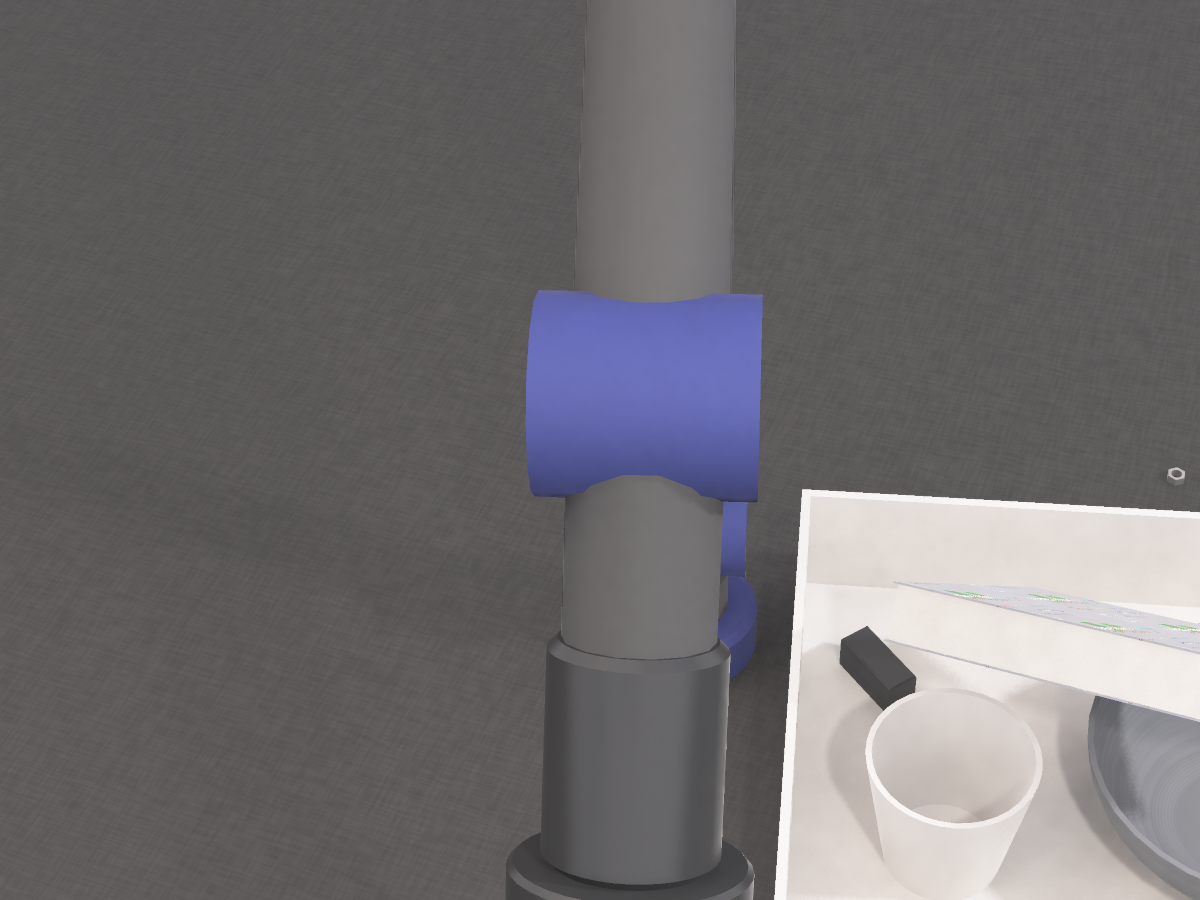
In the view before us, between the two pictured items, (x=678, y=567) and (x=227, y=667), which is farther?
(x=227, y=667)

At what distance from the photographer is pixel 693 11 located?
63.5 cm

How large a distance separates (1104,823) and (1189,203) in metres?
0.538

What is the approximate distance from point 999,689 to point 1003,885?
128 millimetres

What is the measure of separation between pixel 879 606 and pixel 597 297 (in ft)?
2.220

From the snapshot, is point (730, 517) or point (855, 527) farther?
point (855, 527)

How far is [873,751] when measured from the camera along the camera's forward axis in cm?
108.1

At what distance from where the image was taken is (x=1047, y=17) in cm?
167.2

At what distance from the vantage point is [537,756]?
1184mm

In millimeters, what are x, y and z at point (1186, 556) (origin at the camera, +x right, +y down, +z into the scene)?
(325, 59, 1212)

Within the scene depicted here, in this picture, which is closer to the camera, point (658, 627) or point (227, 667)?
point (658, 627)

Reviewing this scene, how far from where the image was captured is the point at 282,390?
1400 millimetres

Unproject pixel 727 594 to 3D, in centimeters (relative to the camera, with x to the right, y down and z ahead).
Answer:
(7.0, 7.9, 120.0)

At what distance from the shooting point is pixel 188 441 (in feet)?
4.491

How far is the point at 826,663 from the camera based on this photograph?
1220 millimetres

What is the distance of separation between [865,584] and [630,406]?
2.278 feet

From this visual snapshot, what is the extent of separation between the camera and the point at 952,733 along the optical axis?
3.658ft

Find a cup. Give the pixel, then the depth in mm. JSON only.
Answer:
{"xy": [950, 781], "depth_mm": 1134}
